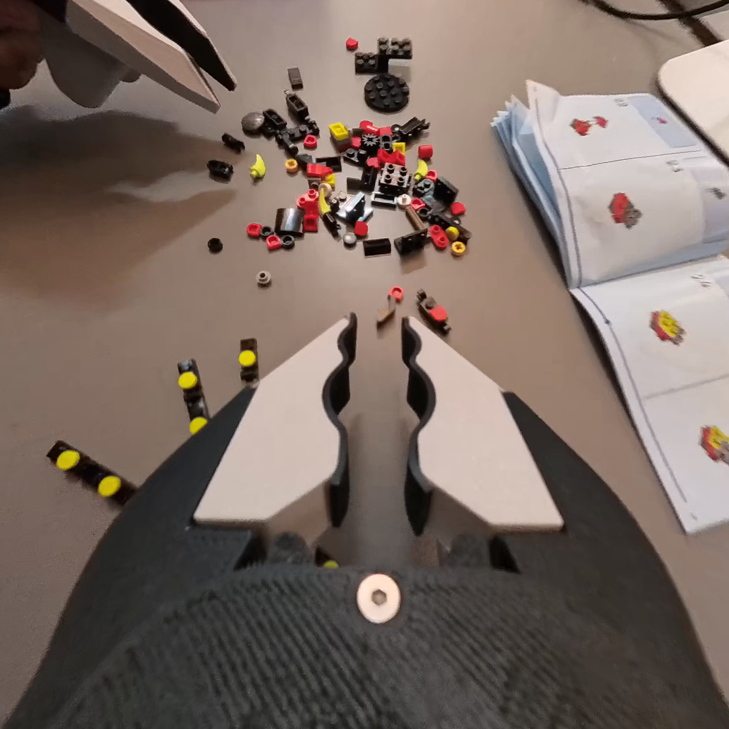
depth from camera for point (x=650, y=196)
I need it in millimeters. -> 192
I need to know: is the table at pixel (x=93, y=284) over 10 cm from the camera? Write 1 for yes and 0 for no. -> 1
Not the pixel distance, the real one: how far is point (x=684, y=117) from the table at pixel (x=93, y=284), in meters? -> 0.404
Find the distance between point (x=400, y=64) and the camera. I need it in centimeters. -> 25.3
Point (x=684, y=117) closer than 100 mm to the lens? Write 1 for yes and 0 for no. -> 0
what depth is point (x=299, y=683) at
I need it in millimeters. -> 44
